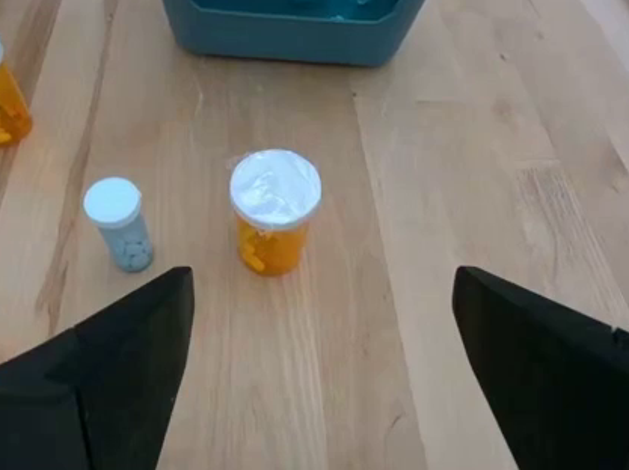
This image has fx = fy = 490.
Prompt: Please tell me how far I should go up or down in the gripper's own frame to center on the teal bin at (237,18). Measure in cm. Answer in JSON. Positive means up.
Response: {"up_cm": 5.5}

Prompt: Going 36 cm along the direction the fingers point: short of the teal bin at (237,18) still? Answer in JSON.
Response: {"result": false}

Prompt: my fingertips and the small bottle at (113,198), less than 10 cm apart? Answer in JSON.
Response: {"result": false}

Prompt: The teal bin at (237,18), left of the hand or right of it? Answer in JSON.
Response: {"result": "left"}

